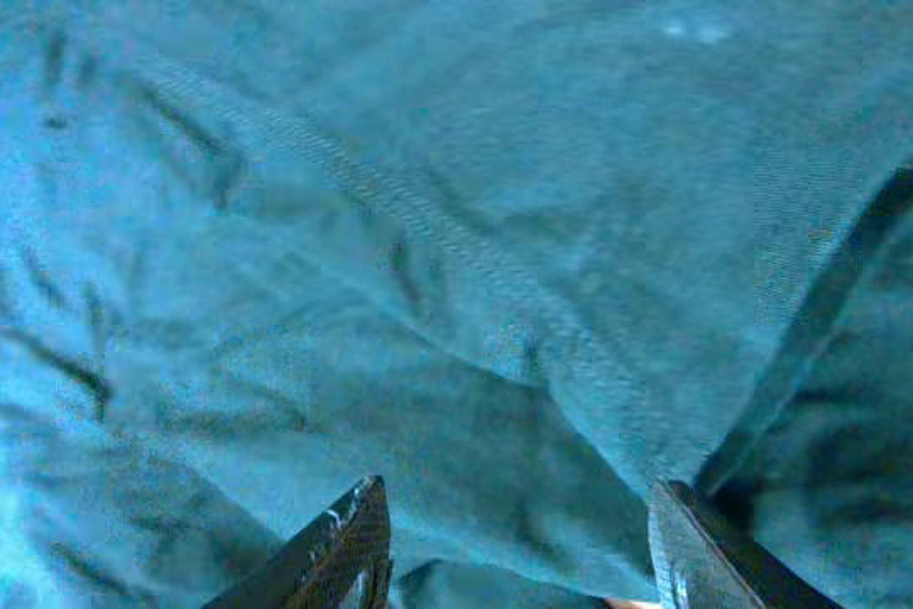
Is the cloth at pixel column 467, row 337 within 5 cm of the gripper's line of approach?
yes
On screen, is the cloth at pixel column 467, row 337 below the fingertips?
No.
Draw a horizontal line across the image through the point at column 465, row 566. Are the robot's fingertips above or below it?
The robot's fingertips appear above the point at column 465, row 566 in the image.
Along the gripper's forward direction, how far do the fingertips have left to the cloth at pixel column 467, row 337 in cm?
8.1 cm along the approach axis.
